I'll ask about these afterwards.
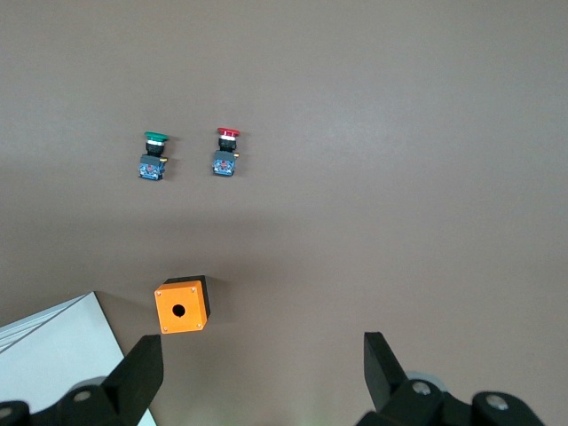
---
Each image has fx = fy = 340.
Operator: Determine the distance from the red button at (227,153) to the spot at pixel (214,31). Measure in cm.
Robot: Close to 20.7 cm.
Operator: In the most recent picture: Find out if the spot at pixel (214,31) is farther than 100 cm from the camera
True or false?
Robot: False.
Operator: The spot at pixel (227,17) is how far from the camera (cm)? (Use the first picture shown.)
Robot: Estimated at 56.8 cm.
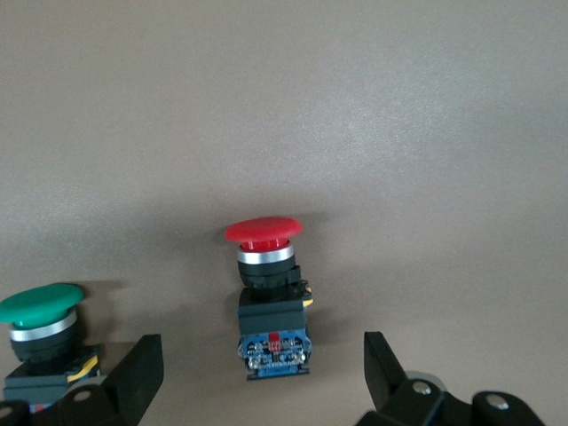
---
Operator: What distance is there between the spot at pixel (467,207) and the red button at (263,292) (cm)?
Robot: About 12.2 cm apart.
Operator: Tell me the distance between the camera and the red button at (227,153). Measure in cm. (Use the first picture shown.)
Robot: Estimated at 57.4 cm.
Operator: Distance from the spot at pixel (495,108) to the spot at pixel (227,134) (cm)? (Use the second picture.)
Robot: It's about 14.6 cm.
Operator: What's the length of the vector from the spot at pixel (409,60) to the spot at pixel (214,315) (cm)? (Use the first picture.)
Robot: Best guess: 57.0 cm.
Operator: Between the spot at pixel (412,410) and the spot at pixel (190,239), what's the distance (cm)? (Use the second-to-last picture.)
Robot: They're about 56.8 cm apart.
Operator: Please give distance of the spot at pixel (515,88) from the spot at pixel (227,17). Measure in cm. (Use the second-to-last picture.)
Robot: About 50.4 cm, straight-line.
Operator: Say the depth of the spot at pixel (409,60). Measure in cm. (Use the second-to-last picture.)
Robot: It's 57.7 cm away.
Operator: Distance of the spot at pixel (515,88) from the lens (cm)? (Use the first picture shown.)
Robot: Roughly 58.3 cm from the viewpoint.
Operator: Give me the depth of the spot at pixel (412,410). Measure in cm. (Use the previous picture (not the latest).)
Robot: The camera is 9.5 cm from the spot at pixel (412,410).
